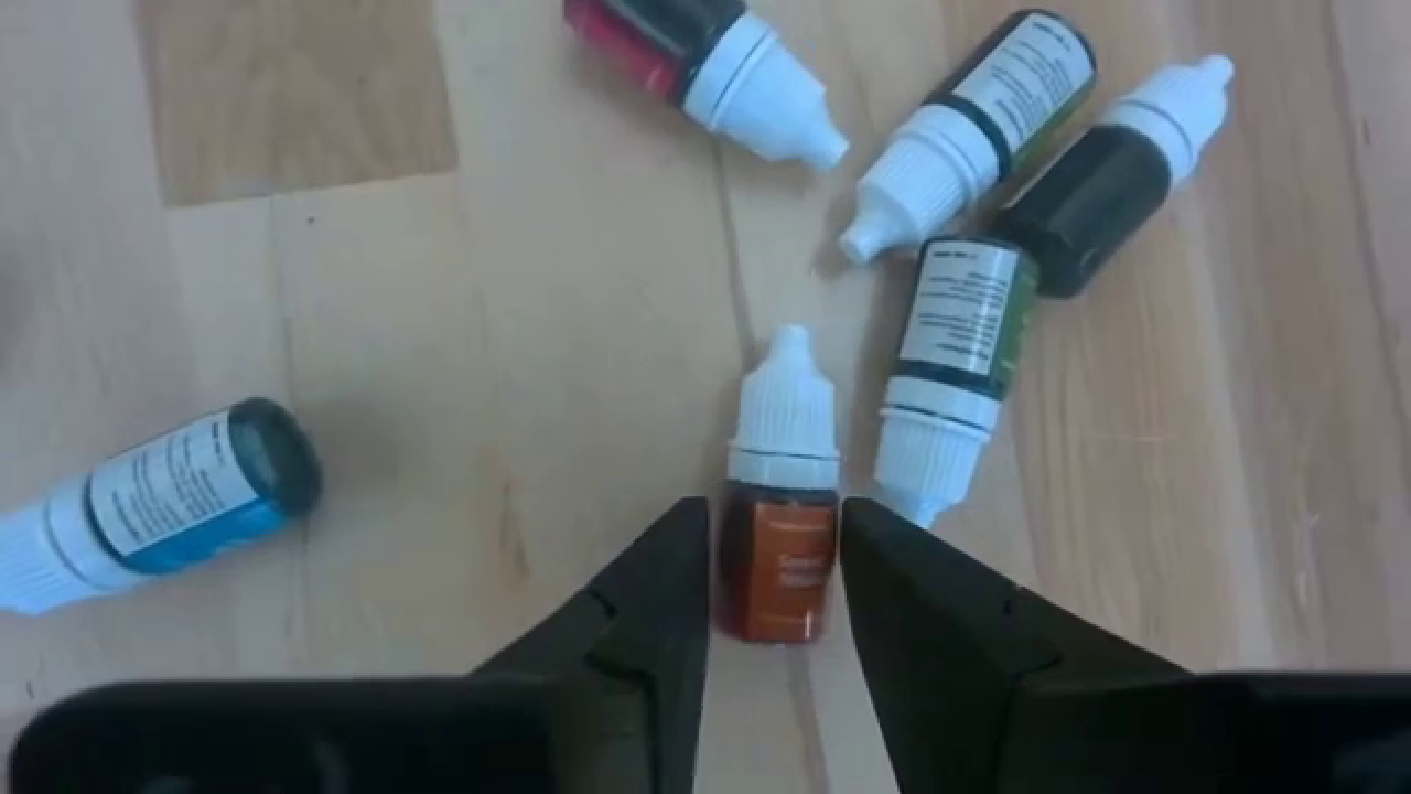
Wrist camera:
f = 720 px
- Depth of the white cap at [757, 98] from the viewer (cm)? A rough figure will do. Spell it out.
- Eleven centimetres
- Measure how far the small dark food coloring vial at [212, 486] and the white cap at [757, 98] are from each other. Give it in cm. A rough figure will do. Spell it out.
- Nine centimetres
